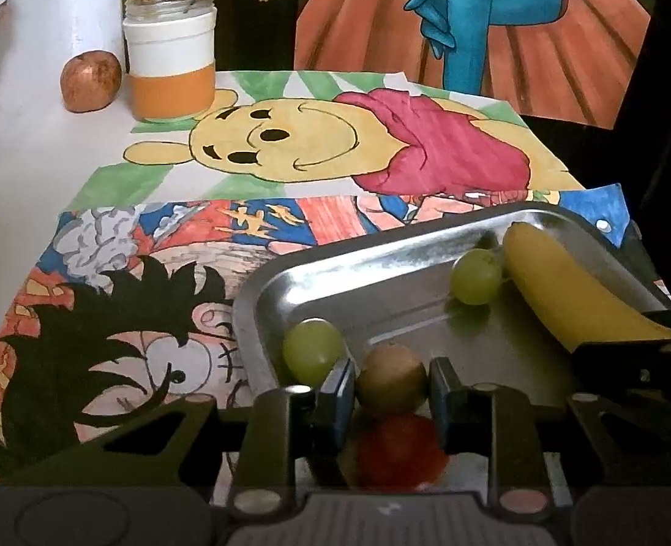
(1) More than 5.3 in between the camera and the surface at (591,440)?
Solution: No.
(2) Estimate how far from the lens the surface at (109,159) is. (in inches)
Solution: Roughly 12.4 in.
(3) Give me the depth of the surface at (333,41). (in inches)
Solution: Roughly 24.5 in.
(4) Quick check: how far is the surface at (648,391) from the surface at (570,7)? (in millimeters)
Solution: Roughly 693 mm.
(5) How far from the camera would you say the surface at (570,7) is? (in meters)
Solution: Roughly 0.567 m.
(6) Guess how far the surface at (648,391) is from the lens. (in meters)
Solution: Roughly 0.128 m.
